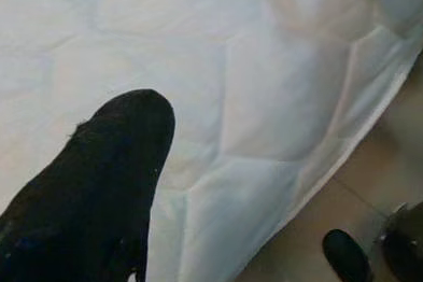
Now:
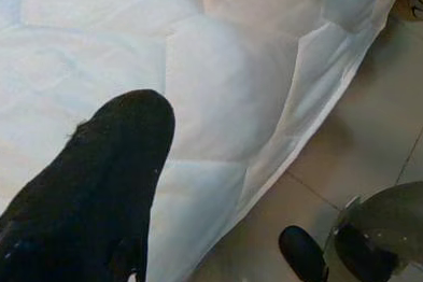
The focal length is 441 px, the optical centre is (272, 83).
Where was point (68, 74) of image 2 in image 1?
[138, 75]
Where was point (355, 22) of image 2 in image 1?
[407, 27]
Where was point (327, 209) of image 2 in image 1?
[374, 215]
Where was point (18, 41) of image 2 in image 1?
[94, 44]
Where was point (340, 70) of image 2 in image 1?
[391, 75]
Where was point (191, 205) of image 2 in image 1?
[247, 201]
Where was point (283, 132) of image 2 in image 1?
[335, 135]
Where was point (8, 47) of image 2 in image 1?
[85, 50]
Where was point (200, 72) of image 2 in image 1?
[258, 75]
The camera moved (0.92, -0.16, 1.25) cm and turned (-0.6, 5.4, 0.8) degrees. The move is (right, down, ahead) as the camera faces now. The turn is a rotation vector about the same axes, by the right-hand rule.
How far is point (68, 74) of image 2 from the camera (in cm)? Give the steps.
Match in image 1: (138, 75)
Lens distortion: small
With the camera's turn undone = (138, 75) rotated by (0.6, -5.4, -0.8) degrees = (91, 72)
Shift in x = 91 - 68 = 23 px
Pixels from centre = 91 - 272 = -181 px
Depth = (focal length * move right - pixels from centre * move ahead) / shift = (441 * 0.92 - (-181) * 1.25) / 23 = (405.72 - (-226.25)) / 23 = 631.97 / 23 = 27.5 cm
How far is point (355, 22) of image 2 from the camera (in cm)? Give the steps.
Match in image 1: (407, 27)
Lens distortion: small
With the camera's turn undone = (407, 27) rotated by (0.6, -5.4, -0.8) degrees = (362, 22)
Shift in x = 362 - 355 = 7 px, too small to triangulate
Estimated depth ≈ 43.8 cm
